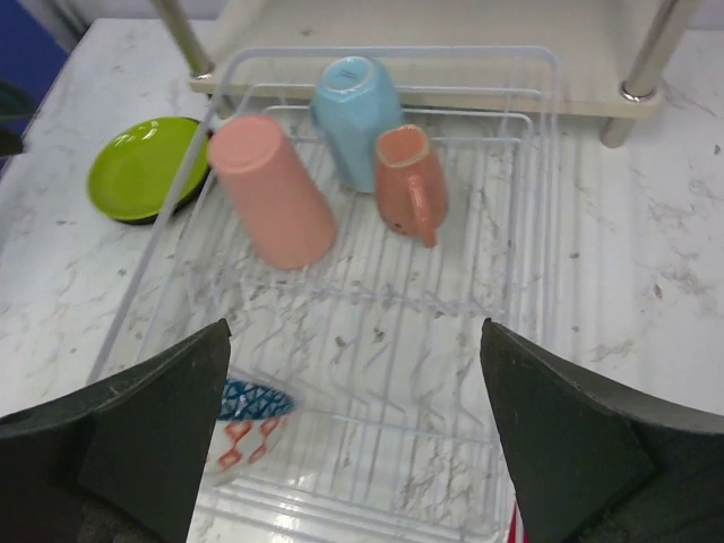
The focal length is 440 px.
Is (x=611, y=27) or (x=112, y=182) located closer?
(x=611, y=27)

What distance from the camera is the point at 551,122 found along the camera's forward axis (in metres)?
0.480

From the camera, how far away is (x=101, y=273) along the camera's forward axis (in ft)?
1.618

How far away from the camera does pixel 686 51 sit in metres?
0.494

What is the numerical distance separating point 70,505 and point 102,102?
2.311 ft

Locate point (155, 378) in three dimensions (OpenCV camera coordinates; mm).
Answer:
(-45, 23, 97)

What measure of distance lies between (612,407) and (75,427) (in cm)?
9.1

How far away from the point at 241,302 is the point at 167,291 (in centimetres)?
8.7

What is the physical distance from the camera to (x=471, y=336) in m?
0.394

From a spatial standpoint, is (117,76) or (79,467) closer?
(79,467)

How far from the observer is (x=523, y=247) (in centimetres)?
42.3

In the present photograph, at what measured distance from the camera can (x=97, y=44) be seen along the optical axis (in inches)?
27.23

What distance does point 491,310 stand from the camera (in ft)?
1.318

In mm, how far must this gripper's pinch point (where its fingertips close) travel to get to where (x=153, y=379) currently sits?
68

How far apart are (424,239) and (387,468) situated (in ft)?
0.626

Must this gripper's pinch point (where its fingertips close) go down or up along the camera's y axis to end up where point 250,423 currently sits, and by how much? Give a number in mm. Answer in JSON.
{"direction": "down", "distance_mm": 75}

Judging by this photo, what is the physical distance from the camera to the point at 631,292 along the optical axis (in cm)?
38.8

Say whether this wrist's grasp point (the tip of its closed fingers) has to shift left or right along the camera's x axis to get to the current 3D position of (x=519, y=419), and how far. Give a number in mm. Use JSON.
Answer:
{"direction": "right", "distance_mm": 43}

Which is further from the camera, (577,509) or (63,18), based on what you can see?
(63,18)

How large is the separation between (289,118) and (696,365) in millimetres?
489

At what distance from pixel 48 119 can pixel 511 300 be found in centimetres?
67.8

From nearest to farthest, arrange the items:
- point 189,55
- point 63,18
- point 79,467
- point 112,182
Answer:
point 79,467, point 189,55, point 112,182, point 63,18

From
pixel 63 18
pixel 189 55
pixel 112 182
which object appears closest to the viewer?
pixel 189 55

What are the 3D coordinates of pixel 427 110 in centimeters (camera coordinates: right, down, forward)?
(6.8, -16.6, 45.0)

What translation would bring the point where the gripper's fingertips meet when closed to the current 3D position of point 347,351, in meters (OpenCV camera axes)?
(-0.009, 0.051, 0.258)

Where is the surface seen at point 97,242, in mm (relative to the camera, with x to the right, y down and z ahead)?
(-307, -35, 514)

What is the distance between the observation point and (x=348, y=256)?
0.450 m
